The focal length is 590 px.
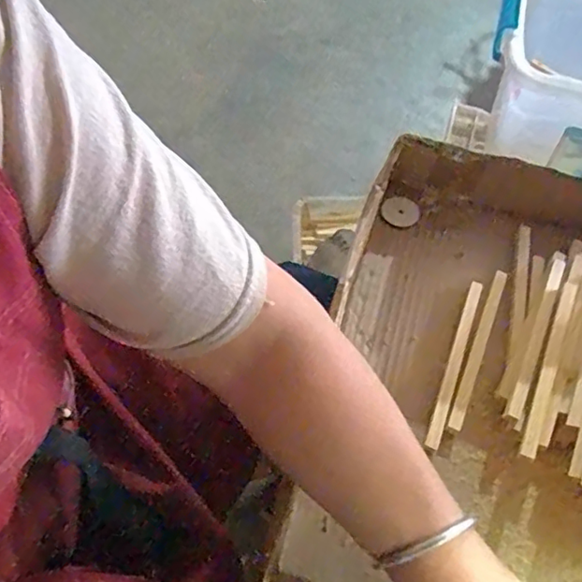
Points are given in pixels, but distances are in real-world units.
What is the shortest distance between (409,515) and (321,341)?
0.113m

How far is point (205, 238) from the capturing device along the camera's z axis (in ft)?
0.982

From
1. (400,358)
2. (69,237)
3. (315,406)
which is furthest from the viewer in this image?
(400,358)

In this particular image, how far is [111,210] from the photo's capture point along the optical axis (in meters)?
0.264

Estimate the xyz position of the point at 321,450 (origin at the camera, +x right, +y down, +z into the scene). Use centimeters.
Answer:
(1.8, 9.3, 34.2)

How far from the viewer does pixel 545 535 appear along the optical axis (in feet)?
1.420

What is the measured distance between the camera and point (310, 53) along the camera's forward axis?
1.671m

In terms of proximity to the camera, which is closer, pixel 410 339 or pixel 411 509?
pixel 411 509

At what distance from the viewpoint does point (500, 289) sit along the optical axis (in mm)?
532

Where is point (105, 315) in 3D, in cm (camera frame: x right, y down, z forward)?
(-9.8, 1.3, 30.8)

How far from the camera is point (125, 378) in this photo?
1.731 feet

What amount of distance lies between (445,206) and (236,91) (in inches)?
46.04

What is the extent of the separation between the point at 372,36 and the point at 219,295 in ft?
5.155

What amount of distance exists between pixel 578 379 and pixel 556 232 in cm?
16.6

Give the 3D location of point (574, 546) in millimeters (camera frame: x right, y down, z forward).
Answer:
(208, 188, 430)

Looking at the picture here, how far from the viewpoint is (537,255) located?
54.6 cm

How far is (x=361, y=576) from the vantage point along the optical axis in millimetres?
416

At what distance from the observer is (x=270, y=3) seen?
179.6 centimetres

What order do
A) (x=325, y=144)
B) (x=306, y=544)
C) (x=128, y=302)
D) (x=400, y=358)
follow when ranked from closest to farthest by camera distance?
(x=128, y=302) < (x=306, y=544) < (x=400, y=358) < (x=325, y=144)

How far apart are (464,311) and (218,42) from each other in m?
1.467

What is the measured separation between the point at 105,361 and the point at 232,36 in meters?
1.460

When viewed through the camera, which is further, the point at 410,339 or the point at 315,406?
the point at 410,339

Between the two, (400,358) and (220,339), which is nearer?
(220,339)
